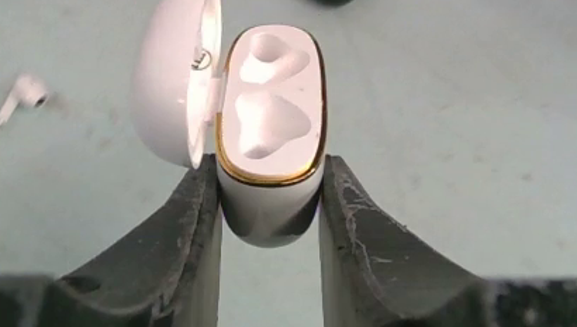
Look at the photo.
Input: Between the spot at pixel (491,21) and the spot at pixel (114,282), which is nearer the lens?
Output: spot at pixel (114,282)
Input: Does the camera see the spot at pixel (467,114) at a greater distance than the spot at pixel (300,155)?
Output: yes
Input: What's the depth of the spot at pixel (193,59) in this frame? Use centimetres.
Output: 12
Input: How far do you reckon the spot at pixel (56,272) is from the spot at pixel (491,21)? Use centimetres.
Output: 30
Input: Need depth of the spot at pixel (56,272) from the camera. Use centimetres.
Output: 27
